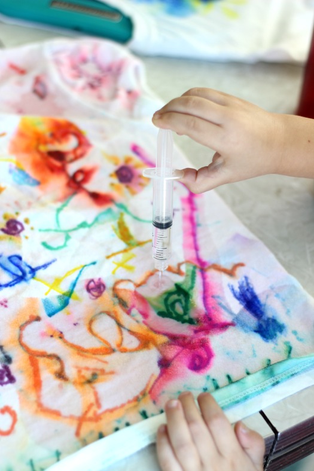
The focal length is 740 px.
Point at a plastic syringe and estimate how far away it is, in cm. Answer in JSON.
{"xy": [162, 198], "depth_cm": 57.6}
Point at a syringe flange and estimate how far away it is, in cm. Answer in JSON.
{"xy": [158, 175], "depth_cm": 56.2}
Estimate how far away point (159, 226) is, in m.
0.591
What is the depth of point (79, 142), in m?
0.754
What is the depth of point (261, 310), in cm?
61.1
